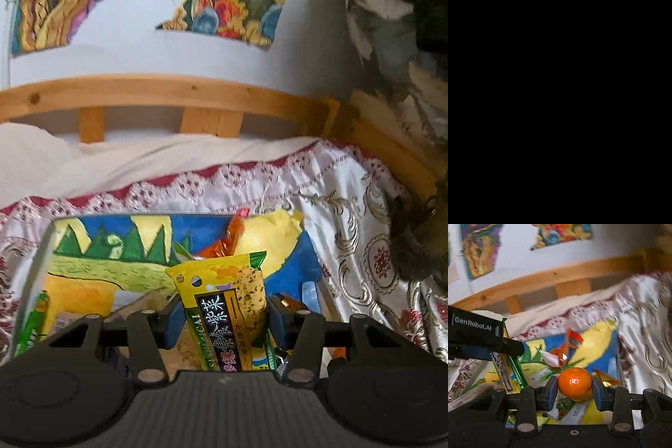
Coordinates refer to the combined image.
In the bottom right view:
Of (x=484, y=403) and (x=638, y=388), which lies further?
(x=638, y=388)

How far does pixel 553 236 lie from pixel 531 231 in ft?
0.276

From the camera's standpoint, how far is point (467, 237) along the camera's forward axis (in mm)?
520

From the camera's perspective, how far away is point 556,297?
1.879 feet

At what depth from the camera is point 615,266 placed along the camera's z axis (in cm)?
50.6

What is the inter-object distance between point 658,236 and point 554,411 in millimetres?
621

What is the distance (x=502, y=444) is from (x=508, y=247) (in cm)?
65.5

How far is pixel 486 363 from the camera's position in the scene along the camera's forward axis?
443mm

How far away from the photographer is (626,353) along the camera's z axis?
28.1 cm

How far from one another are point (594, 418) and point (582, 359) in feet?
0.518

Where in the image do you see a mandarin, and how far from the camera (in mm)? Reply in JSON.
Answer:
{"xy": [574, 385], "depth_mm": 128}

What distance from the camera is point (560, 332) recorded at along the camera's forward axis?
436 mm

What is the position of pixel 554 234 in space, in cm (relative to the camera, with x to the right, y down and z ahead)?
(-2.8, -37.3, 52.5)

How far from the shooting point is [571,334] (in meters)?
0.368

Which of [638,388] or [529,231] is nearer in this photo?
[638,388]

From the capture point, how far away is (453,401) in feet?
0.835

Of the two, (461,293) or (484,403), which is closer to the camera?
(484,403)

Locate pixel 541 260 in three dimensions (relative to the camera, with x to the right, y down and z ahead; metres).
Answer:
(-0.072, -0.283, 0.571)
